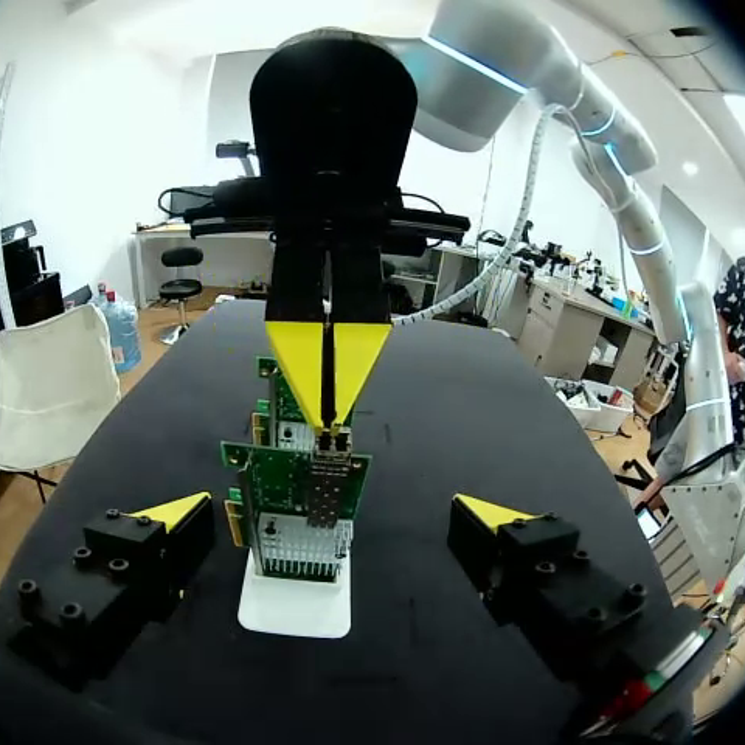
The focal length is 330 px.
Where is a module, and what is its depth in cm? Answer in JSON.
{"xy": [292, 503], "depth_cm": 15.3}
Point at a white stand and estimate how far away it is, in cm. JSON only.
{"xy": [275, 606], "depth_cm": 19.3}
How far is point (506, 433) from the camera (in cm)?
39.6
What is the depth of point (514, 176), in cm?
225.7
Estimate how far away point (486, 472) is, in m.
0.334
